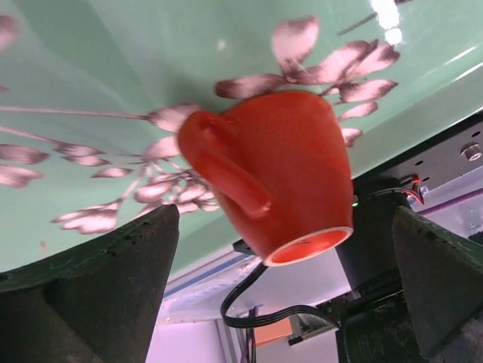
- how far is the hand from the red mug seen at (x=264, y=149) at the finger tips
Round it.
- I estimate 3 centimeters.
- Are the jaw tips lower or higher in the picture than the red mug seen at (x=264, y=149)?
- The jaw tips are lower in the picture.
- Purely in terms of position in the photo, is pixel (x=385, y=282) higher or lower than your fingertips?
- Pixel (x=385, y=282) is lower in the photo.
